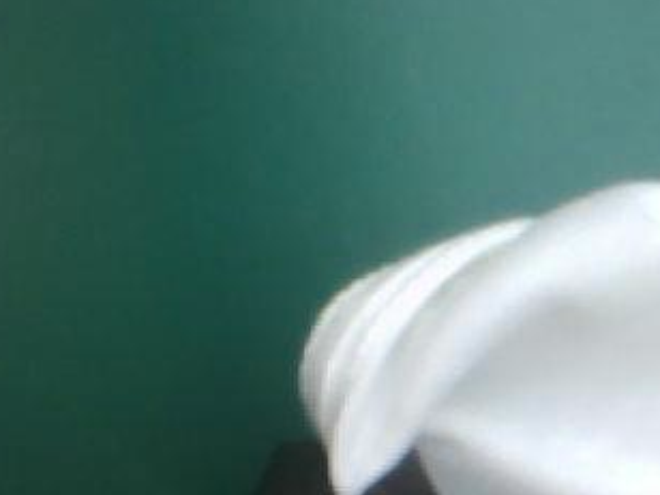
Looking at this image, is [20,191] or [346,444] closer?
[346,444]

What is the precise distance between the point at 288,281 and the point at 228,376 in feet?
0.054

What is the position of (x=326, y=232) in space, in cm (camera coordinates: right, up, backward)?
(0.0, 0.2, -15.8)

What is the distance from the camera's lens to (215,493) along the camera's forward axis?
15.3 centimetres

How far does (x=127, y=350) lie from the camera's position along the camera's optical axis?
0.523 ft

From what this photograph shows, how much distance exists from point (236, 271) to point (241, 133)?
0.85 inches

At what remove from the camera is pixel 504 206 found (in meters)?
0.155

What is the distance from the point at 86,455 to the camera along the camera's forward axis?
0.516ft

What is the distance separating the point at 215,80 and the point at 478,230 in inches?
1.88

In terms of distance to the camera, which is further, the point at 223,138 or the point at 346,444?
the point at 223,138

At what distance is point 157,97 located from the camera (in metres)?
0.166

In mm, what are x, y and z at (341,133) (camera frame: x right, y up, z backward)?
(2, 17, -161)

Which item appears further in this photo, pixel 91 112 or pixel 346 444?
pixel 91 112

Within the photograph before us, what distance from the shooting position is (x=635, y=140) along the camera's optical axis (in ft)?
0.503

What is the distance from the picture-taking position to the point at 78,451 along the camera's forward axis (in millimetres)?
158

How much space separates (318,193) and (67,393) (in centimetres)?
4.8

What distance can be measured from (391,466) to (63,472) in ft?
0.224

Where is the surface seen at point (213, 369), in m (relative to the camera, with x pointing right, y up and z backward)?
(-0.017, -0.018, -0.157)

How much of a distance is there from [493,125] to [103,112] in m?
0.061

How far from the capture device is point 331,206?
0.159 m

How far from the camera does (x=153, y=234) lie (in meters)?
0.162
